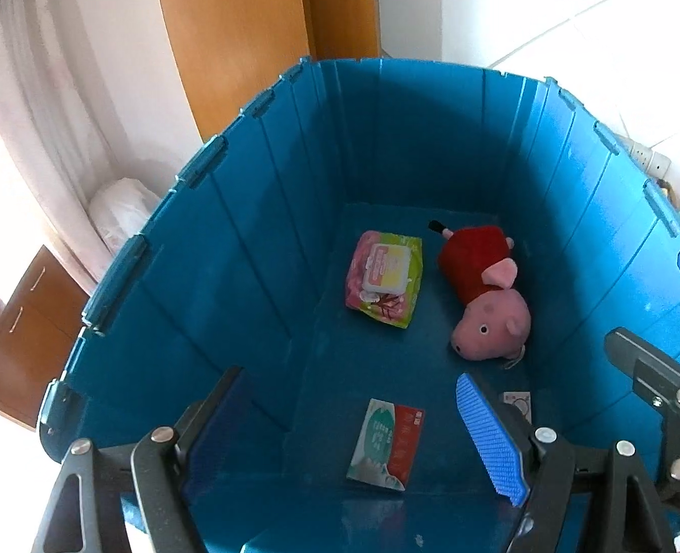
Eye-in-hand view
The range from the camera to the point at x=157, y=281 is 16.7 cm.
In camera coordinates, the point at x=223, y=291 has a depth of 23.4 cm.
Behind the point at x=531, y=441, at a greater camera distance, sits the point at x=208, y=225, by 14.9 cm.
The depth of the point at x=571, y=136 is 28.3 cm.
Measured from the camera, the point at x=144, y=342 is 15.3 cm away.
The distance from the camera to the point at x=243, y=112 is 25.4 cm.
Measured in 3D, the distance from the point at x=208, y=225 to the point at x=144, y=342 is 9.9 cm.
